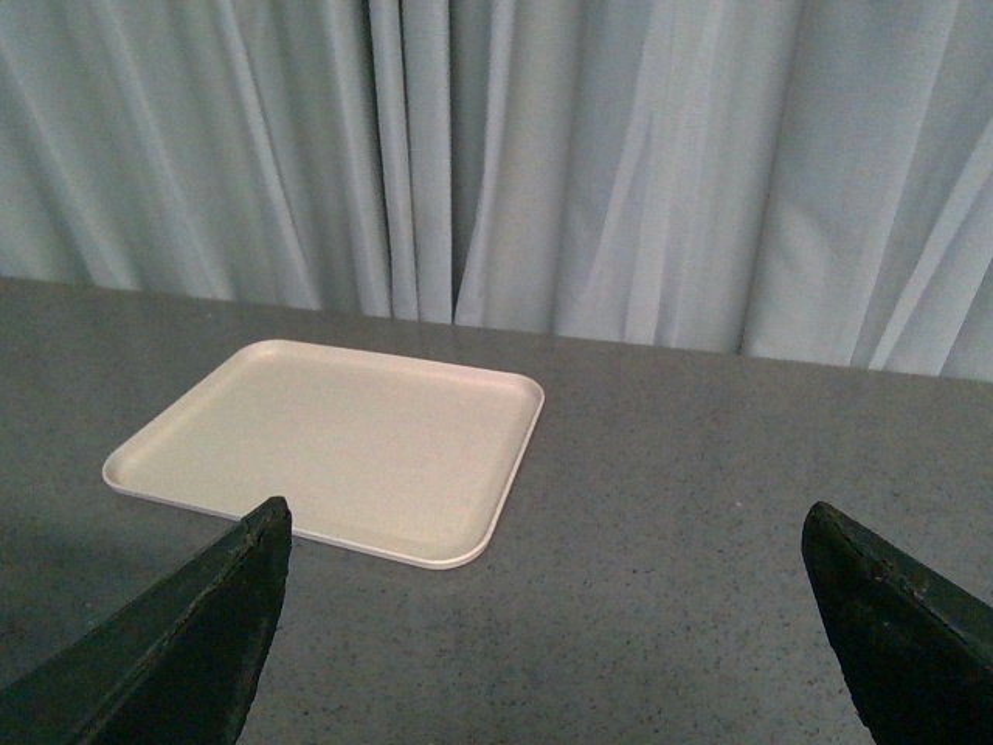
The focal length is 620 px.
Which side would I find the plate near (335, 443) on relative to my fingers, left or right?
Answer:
left
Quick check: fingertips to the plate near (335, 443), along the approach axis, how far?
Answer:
0.338 meters
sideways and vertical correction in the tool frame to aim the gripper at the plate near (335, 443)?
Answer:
0.142 meters left and 0.230 meters down
